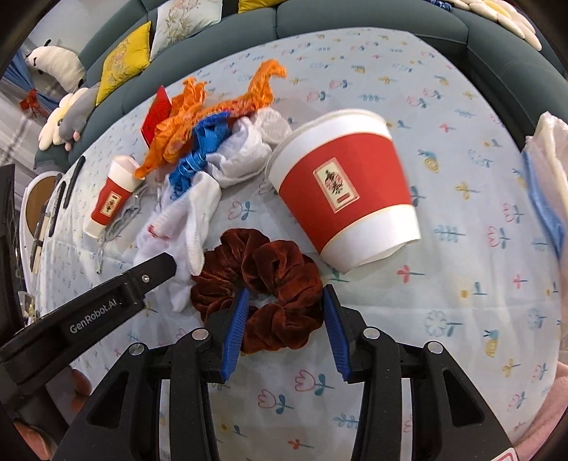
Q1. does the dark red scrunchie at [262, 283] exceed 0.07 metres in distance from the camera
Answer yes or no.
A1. Yes.

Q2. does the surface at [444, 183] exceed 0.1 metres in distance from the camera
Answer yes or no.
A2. Yes.

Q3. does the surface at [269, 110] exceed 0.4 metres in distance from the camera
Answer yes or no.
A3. No.

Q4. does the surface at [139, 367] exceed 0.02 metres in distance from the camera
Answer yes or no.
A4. Yes.

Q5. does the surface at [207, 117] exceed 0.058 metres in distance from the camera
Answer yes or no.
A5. Yes.

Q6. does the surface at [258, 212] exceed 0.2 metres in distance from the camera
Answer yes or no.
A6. No.

